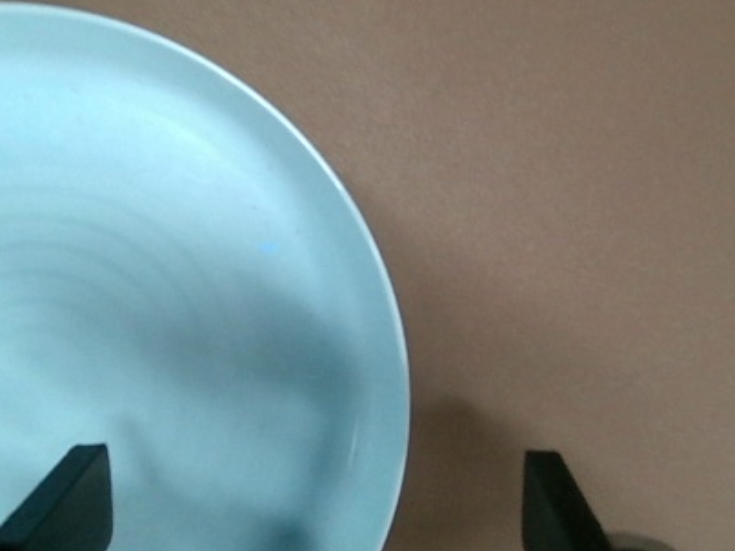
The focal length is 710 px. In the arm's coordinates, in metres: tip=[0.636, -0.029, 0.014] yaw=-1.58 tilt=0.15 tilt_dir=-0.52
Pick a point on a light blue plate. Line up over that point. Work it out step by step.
Light blue plate: pixel (60, 237)
Going straight down, the gripper lands at: (322, 447)
Offset right in the picture ≈ -0.066 m
Offset up in the picture ≈ 0.055 m
Picture right, in the arm's axes = (cos(yaw), sin(yaw)) = (cos(-1.58), sin(-1.58)) = (-0.009, -1.000)
Picture up, in the arm's axes = (-sin(yaw), cos(yaw)) = (1.000, -0.009)
Move = offset right × picture right + offset up × picture up = -0.066 × (-0.009, -1.000) + 0.055 × (1.000, -0.009) = (0.056, 0.066) m
New position = tip + move = (0.636, -0.029) + (0.056, 0.066) = (0.692, 0.037) m
Length of the move = √(0.056² + 0.066²) = 0.087 m
Lined up already (within 0.02 m)? 0.087 ≥ 0.02, so no
